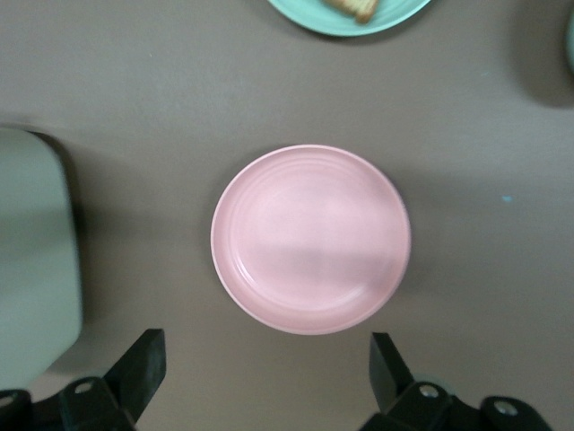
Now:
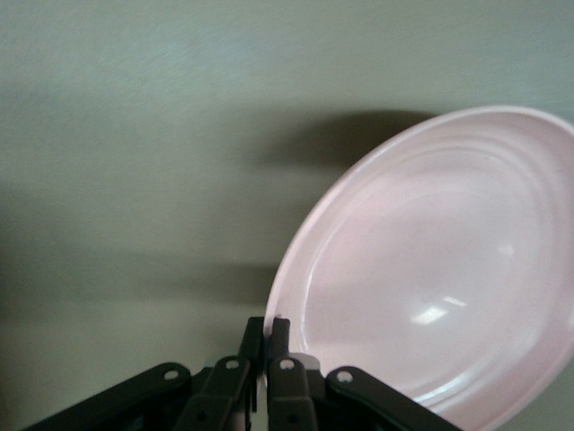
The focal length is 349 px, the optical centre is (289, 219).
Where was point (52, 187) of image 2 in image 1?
[148, 164]
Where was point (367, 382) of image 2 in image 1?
on the gripper
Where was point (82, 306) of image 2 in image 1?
[151, 235]
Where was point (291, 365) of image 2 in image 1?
on the gripper
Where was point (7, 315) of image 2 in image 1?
[108, 237]
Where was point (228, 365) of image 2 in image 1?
on the gripper
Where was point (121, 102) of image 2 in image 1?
[192, 123]
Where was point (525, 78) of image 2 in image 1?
[399, 128]
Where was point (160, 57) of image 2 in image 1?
[215, 103]
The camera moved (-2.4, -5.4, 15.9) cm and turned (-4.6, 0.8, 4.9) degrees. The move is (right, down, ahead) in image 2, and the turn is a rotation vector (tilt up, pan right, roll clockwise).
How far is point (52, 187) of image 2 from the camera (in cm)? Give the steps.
Match in image 1: (148, 164)
Lens distortion: small
With the camera's turn undone = (148, 164) rotated by (4.6, -0.8, -4.9) degrees = (135, 147)
Disparity in x = 135 - 52 = 83 px
Pixels from centre = 135 - 289 = -154 px
Depth = (focal length · move right - pixels from centre · move ahead) / disparity = (349 · (-2.4) - (-154) · 15.9) / 83 = (-837.6 - (-2448.6)) / 83 = 1611 / 83 = 19.4 cm
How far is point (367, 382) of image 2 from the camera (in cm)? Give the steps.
Match in image 1: it moves with the camera, so can't triangulate
Depth by eye ≈ 10.9 cm
